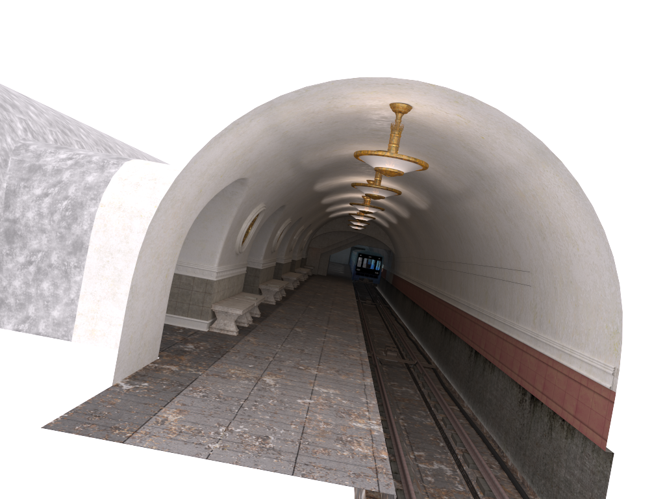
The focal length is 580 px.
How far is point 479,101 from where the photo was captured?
6505 mm

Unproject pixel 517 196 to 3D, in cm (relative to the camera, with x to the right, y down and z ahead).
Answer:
(277, -79, 863)

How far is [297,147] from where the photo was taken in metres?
9.64

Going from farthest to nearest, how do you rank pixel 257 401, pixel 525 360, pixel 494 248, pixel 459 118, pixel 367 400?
pixel 494 248 → pixel 525 360 → pixel 367 400 → pixel 459 118 → pixel 257 401

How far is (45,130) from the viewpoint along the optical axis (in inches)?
407

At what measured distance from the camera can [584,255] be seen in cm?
720

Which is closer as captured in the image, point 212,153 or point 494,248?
point 212,153

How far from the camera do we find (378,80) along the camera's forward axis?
21.7ft

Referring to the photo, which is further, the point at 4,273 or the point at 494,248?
the point at 494,248

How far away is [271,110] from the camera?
6.93 meters

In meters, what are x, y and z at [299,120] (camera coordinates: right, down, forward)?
(-0.45, -1.78, 7.95)

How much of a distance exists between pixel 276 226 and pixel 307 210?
3890 millimetres

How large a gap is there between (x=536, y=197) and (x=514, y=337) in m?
3.28

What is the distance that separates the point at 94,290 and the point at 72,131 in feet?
16.5

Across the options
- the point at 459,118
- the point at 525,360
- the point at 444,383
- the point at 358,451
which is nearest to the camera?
the point at 358,451

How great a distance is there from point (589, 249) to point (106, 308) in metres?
6.52

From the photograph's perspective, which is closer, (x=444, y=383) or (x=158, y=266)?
(x=158, y=266)

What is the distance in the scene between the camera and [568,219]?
7275 millimetres

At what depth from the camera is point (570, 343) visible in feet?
25.7

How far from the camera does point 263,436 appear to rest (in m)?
5.80

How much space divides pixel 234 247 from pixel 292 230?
10.6 meters

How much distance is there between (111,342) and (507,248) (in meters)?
6.90

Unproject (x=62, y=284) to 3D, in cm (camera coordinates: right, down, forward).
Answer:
(-386, 50, 824)
